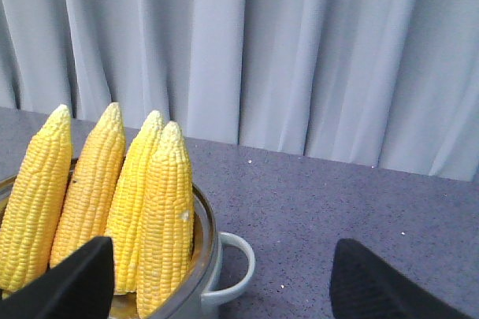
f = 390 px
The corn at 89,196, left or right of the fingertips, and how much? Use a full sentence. For the fingers to line up with the corn at 89,196, the hand should shift 13.2 centimeters left.
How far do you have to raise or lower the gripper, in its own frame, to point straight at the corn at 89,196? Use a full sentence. The up/down move of the end effector in its own frame that lines it up with the corn at 89,196 is 9.1 centimeters down.
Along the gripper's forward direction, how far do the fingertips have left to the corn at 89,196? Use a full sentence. The approach depth from the fingertips to the corn at 89,196 is about 24.8 centimeters.
